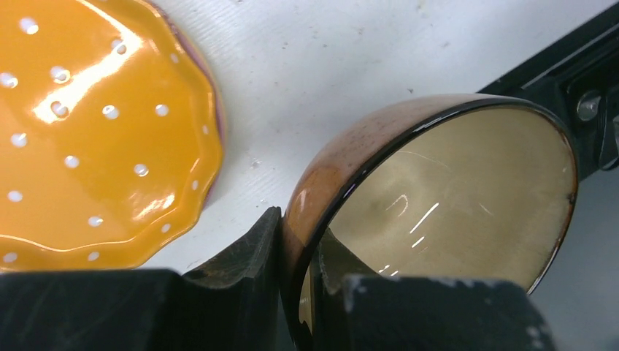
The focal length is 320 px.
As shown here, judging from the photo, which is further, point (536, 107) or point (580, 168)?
point (580, 168)

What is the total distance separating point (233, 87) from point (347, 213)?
0.16 m

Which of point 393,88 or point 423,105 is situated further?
point 393,88

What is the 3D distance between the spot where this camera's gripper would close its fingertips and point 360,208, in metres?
0.04

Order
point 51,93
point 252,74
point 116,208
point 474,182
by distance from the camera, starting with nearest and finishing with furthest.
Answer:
point 474,182 → point 51,93 → point 116,208 → point 252,74

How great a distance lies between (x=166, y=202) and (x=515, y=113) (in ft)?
0.71

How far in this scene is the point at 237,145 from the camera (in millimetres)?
273

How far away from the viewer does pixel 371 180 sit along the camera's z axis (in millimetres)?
158

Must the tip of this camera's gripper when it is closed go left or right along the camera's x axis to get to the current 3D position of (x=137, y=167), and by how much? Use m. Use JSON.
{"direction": "left", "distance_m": 0.112}

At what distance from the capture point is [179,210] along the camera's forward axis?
229 mm

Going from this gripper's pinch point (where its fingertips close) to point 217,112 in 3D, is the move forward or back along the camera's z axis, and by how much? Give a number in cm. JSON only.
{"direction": "forward", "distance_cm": 6.1}

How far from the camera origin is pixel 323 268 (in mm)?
80

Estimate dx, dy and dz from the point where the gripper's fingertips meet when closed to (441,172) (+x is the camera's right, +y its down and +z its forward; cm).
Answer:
(7.3, -2.1, 1.0)

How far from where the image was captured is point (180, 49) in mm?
190

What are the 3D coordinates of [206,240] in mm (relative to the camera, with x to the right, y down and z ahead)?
(-95, 58, 296)

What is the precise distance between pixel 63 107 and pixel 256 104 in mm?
132

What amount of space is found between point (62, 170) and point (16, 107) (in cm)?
4.3

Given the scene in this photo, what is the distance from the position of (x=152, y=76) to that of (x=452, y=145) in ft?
0.60

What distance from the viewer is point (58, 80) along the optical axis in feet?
0.62

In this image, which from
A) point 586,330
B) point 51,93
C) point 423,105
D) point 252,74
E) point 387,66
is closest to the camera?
point 423,105

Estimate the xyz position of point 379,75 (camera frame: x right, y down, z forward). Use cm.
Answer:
(6.4, -9.2, 27.9)

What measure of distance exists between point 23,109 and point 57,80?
27 mm

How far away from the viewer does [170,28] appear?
18.5 cm

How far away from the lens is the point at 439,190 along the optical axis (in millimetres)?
166

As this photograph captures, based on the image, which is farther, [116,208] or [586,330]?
[586,330]

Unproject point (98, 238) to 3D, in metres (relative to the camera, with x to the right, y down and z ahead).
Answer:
(-0.150, 0.042, 0.224)

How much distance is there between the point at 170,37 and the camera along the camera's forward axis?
0.19 m
